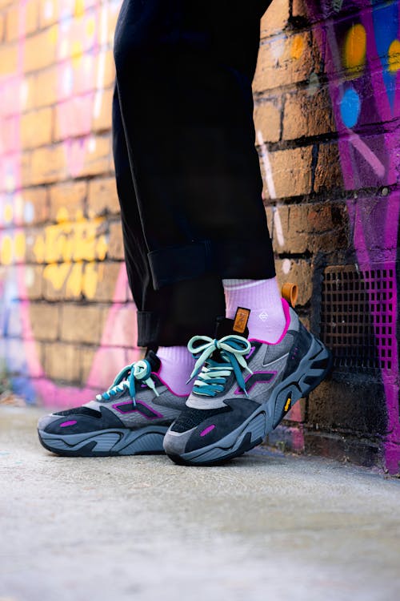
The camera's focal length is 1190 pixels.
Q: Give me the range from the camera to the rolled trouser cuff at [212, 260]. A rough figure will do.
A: about 163 centimetres
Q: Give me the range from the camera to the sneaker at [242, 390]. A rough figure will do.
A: about 162 centimetres
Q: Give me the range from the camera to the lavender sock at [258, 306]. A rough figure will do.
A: about 166 centimetres
